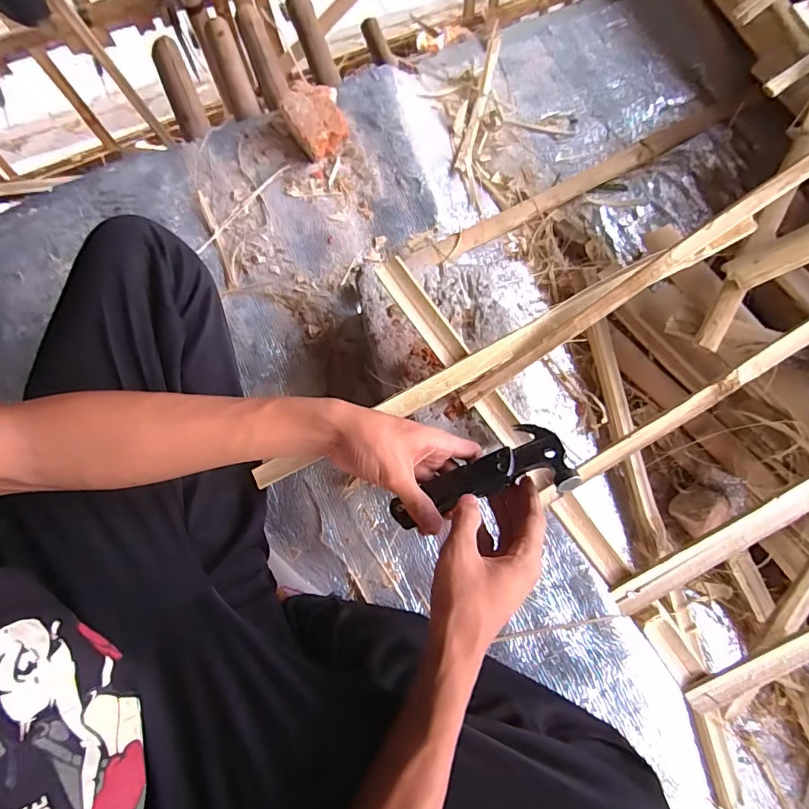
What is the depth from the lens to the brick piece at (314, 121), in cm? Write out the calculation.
Opposite edges: (298, 80), (334, 155)
Physical size across the line of sight ≈ 11.1 cm
Apparent size = √((334 − 298)² + (155 − 80)²) = 83 px
Focal length ≈ 470 px
Distance = focal length × physical size / apparent size = 470 × 11.1 / 83 = 62.9 cm
